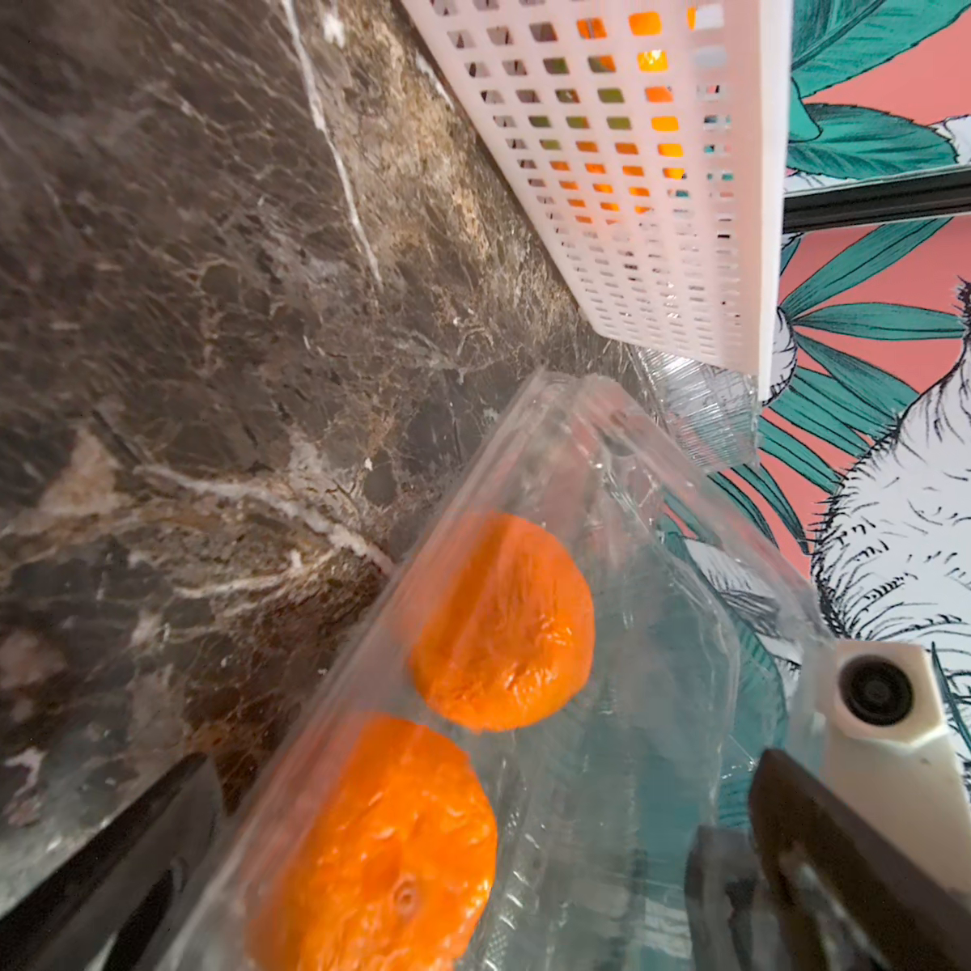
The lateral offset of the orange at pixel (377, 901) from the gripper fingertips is 22 mm left.
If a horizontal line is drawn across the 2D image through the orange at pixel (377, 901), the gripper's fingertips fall above it.
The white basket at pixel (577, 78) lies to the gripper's right.
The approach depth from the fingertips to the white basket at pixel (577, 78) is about 125 mm.
